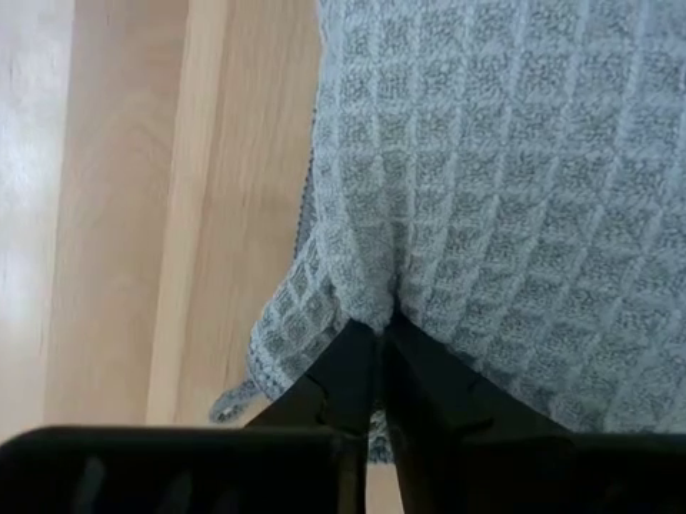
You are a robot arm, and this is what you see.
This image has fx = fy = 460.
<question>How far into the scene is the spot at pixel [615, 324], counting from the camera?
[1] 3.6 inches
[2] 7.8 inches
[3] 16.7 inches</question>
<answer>1</answer>
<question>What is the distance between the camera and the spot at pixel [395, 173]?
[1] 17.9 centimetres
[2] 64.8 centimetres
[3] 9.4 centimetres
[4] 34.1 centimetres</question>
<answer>3</answer>
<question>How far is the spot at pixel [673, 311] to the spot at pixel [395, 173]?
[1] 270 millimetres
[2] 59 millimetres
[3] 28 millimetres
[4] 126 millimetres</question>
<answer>2</answer>
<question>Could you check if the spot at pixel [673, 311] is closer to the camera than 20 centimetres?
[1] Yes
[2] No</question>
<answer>1</answer>
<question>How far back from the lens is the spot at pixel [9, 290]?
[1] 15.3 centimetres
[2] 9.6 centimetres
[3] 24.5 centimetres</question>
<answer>1</answer>
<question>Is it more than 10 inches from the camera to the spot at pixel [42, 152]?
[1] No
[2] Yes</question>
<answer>1</answer>
